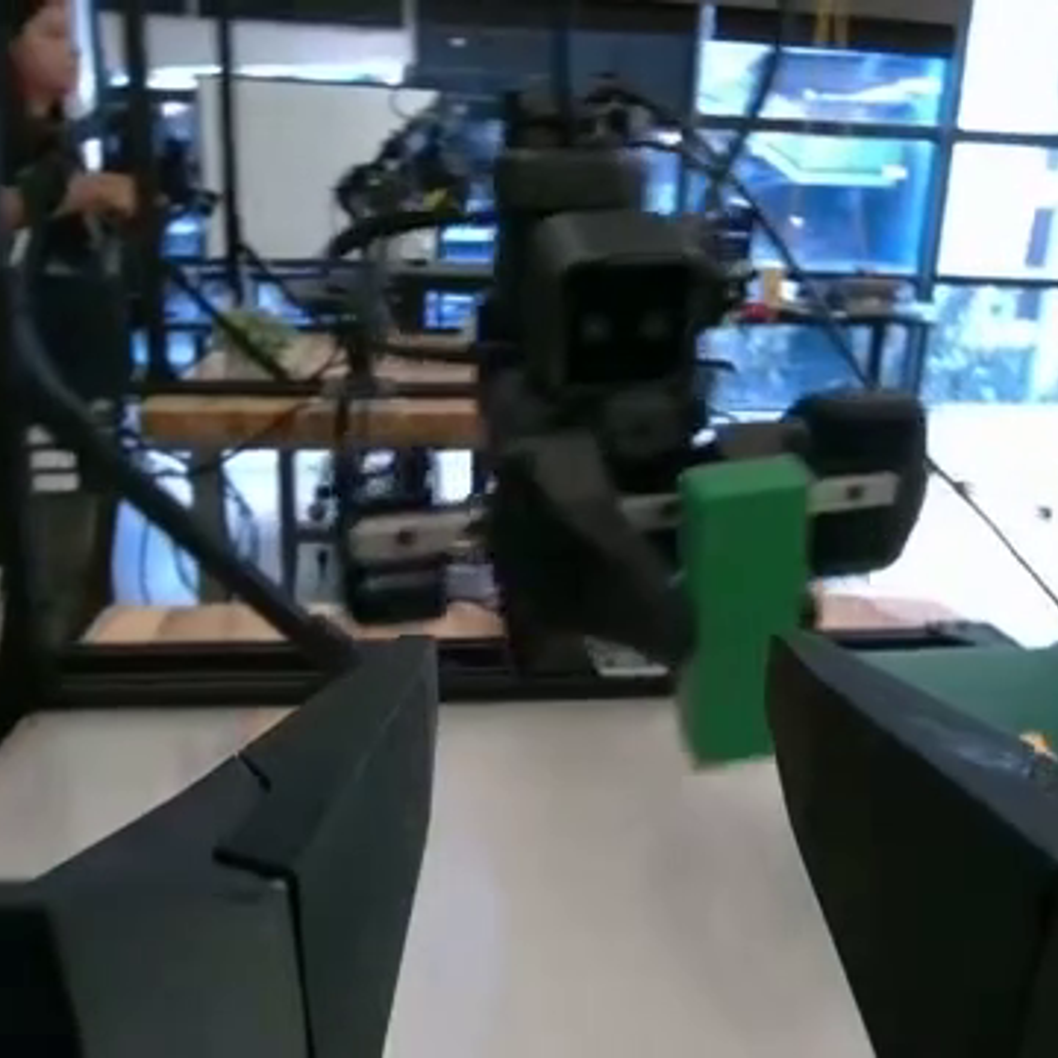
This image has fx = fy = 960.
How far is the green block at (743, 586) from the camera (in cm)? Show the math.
Actual size ≈ 7.0 cm
Edge pixels: (741, 763), (746, 460)
Apparent size = √((746 - 741)² + (763 - 460)²) = 303 px
Distance from the camera = focal length × actual size / apparent size = 960 × 7.0 / 303 = 22.2 cm
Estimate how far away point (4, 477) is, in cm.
58.4
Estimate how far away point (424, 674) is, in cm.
9.5
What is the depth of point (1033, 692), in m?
0.59
